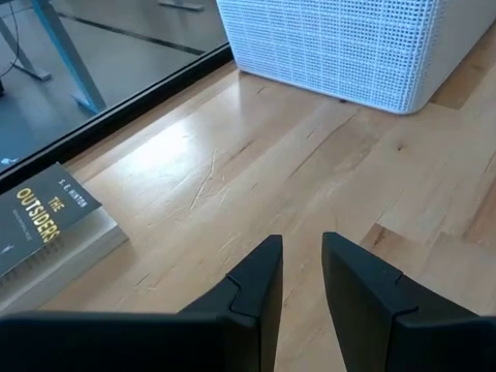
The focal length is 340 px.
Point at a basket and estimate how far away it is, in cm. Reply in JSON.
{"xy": [370, 52], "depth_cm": 32.8}
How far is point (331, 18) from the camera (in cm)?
32.7
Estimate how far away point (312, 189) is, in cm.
30.8
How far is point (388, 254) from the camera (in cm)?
25.1
